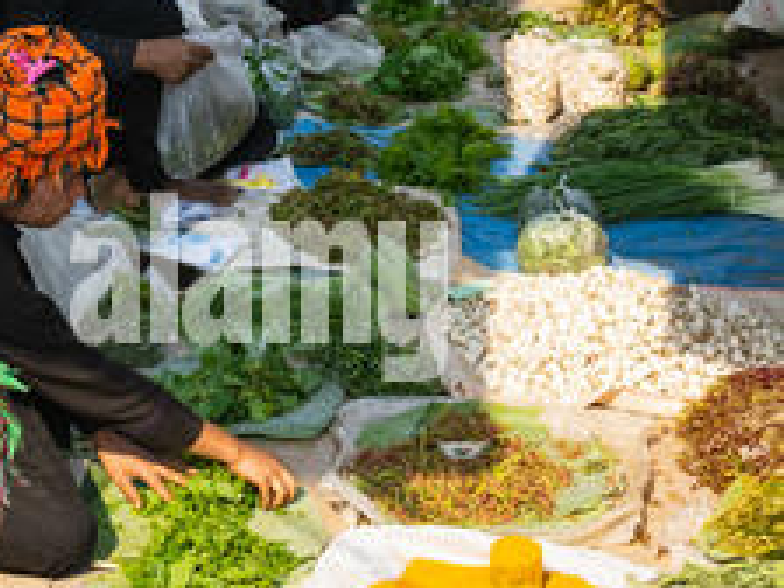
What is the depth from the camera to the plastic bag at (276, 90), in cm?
593.8
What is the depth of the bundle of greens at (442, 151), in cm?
571.1
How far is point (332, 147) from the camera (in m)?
5.801
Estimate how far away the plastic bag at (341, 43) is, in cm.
667.6
